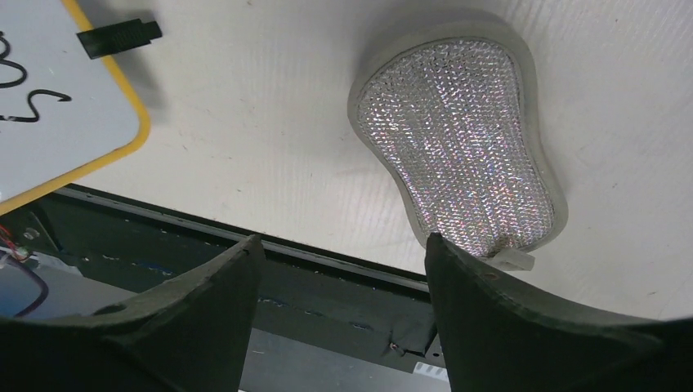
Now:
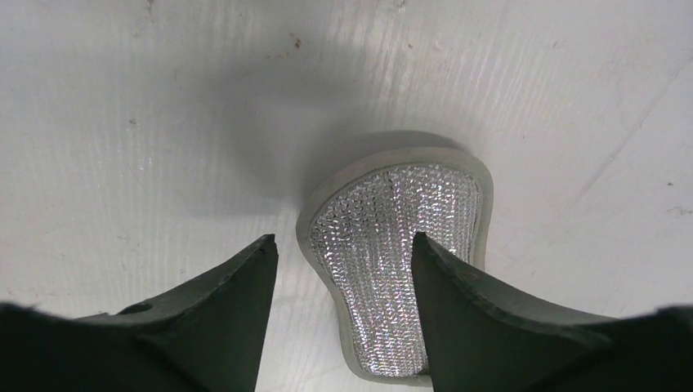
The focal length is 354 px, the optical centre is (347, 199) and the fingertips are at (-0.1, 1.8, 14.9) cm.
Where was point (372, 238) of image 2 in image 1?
[411, 119]
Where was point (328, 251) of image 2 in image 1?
[373, 131]
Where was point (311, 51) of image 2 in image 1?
out of view
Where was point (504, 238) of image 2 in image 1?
[580, 139]
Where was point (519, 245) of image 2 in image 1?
[599, 150]
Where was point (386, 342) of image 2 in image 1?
[446, 220]
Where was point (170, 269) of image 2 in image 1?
[274, 129]
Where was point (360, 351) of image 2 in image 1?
[425, 228]
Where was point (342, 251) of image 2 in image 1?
[386, 131]
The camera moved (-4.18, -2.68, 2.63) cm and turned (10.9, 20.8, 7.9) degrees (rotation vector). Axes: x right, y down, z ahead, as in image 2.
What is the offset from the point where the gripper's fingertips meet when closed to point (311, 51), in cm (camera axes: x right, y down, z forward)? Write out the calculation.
Match in image 1: out of view, so can't triangulate
Estimated depth ≈ 14.2 cm
Right of the camera = (x - centre x) · depth / focal length = (311 - 347) · 14.2 / 354 = -1.4 cm
Down from the camera = (y - centre y) · depth / focal length = (51 - 199) · 14.2 / 354 = -5.9 cm
From the fingertips = (right, down, depth) - fingertips = (-1.4, -5.9, 14.2) - (-0.1, 1.8, 14.9) = (-1.3, -7.7, -0.7) cm
Between the fingers? no
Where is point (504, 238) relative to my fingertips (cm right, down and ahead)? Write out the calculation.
Match in image 1: (580, 139)
Lens distortion: small
With the camera's turn undone = (580, 139) rotated by (-10.9, -20.8, -7.9) degrees = (419, 193)
Shift in x = 419 - 504 = -85 px
Pixels from centre = 419 - 347 = 72 px
Depth = (focal length · move right - pixels from centre · move ahead) / shift = (354 · (-4.18) - 72 · 2.63) / (-85) = (-1479.72 - 189.36) / (-85) = -1669.08 / (-85) = 19.6 cm
Right of the camera = (x - centre x) · depth / focal length = (504 - 347) · 19.6 / 354 = 8.7 cm
Down from the camera = (y - centre y) · depth / focal length = (238 - 199) · 19.6 / 354 = 2.2 cm
From the fingertips = (right, down, depth) - fingertips = (8.7, 2.2, 19.6) - (-0.1, 1.8, 14.9) = (8.8, 0.4, 4.7) cm
Between the fingers? no
